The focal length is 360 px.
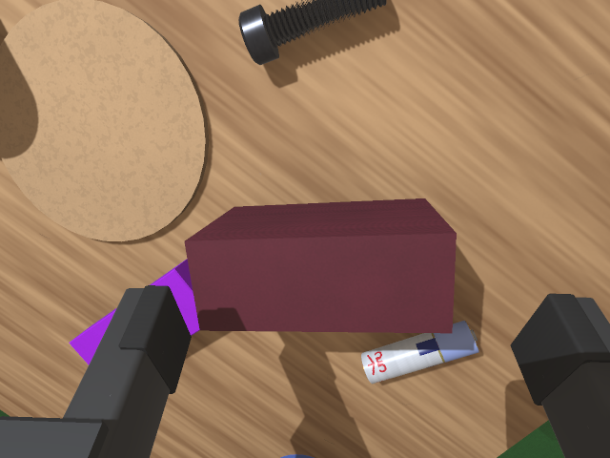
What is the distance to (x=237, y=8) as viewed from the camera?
0.464ft

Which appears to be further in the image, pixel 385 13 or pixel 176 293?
pixel 176 293

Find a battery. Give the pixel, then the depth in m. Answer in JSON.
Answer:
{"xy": [418, 353], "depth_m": 0.159}

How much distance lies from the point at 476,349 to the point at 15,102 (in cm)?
23.0

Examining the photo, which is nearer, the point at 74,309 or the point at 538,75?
the point at 538,75

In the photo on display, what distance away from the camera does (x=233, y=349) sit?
0.19 m

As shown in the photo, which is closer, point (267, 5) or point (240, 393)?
point (267, 5)

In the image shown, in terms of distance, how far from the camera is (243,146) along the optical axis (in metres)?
0.16

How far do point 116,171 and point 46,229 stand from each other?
5.6 centimetres

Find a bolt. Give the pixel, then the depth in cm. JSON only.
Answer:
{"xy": [293, 23], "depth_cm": 12.9}

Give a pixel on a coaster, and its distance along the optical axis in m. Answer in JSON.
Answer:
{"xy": [100, 120], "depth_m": 0.158}

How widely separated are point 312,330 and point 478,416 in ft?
0.39

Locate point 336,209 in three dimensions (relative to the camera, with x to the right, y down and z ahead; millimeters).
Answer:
(13, -8, 145)

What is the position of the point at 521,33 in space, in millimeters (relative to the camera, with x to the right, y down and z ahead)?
(79, -71, 131)

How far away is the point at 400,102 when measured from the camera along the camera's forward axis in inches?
5.63

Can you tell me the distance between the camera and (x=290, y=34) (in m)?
0.13

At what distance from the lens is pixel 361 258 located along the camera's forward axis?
0.362 feet

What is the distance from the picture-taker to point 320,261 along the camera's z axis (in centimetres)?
11.3

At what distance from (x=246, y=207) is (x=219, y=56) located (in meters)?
0.06

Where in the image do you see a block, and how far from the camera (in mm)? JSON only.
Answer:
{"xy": [325, 268], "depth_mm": 113}

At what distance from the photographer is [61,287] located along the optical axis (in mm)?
191
